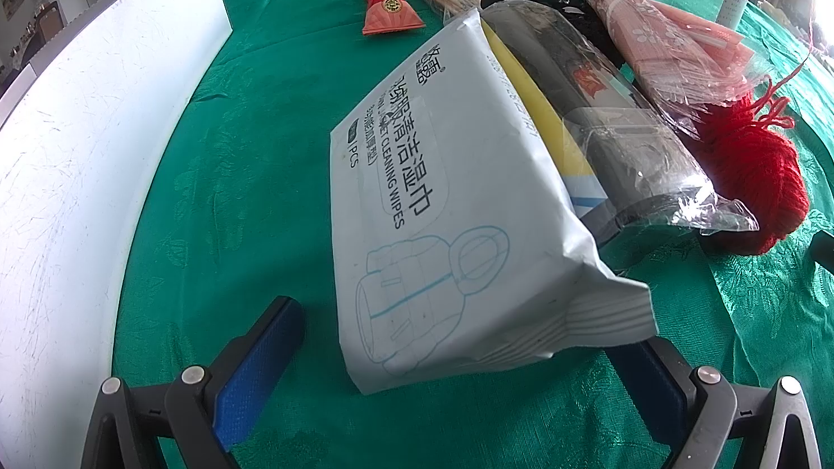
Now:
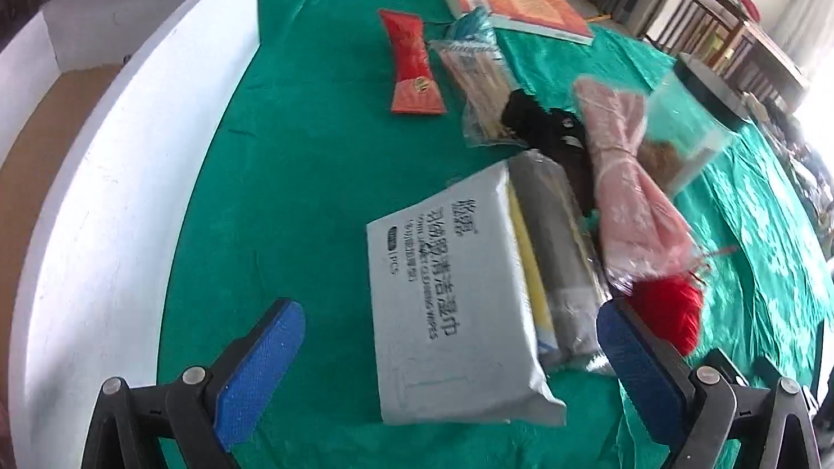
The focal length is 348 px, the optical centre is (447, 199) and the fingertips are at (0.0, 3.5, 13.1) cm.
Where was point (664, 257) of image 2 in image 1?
[724, 75]
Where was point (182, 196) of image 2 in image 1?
[147, 165]
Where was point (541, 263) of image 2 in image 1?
[547, 88]
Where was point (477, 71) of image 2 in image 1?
out of view
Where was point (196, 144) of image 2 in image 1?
[161, 115]
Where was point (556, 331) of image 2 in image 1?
[596, 171]
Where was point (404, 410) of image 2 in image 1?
[372, 359]
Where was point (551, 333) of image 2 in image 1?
[589, 178]
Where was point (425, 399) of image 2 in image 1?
[398, 331]
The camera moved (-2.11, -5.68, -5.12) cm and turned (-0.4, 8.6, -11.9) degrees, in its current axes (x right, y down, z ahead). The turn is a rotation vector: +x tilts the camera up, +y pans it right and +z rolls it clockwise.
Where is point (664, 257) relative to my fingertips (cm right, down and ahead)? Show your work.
Match in image 1: (724, 75)
Lens distortion: too large to triangulate
Depth ≈ 15.9 cm
Right of the camera ≈ 11.7 cm
Down from the camera ≈ 3.1 cm
Offset = (right, down, depth) - fingertips = (11.7, 3.1, 15.9) - (0.0, 3.5, 13.1) = (11.7, -0.4, 2.8) cm
Between the fingers? no
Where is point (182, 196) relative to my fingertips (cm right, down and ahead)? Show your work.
Match in image 1: (147, 165)
Lens distortion: too large to triangulate
Depth ≈ 16.7 cm
Right of the camera ≈ -16.2 cm
Down from the camera ≈ -0.2 cm
Offset = (right, down, depth) - fingertips = (-16.2, -0.2, 16.7) - (0.0, 3.5, 13.1) = (-16.2, -3.7, 3.6) cm
Between the fingers? no
